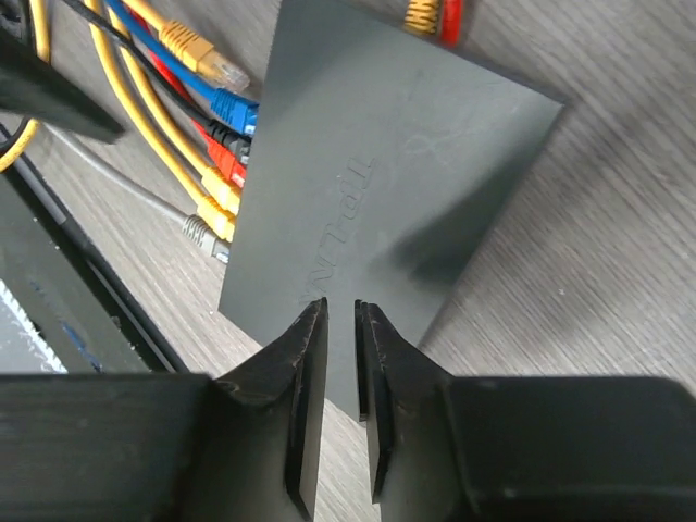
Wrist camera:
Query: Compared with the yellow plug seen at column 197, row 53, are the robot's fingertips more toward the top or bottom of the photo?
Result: bottom
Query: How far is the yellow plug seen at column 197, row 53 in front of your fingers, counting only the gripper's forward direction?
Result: 11 centimetres
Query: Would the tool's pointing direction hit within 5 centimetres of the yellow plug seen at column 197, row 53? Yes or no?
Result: no
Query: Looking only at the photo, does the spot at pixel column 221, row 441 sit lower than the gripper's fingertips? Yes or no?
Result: yes
